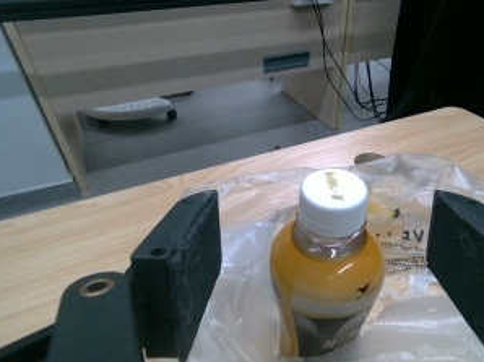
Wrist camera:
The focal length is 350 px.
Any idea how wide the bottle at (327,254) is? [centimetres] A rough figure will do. 6 cm
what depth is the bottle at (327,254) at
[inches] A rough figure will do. 6 in
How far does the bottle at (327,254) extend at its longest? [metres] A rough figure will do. 0.09 m
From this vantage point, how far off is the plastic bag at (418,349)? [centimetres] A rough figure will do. 17 cm
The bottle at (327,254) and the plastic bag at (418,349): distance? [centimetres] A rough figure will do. 7 cm
